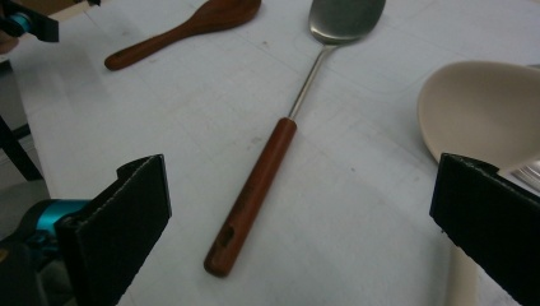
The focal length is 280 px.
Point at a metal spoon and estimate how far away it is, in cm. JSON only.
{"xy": [344, 19], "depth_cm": 31.0}
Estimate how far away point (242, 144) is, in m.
0.239
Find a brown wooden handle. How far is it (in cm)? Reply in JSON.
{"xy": [233, 232], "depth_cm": 17.6}
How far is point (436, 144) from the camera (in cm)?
19.7
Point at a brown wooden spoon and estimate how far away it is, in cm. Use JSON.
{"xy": [222, 14], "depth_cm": 36.4}
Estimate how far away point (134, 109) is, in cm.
28.6
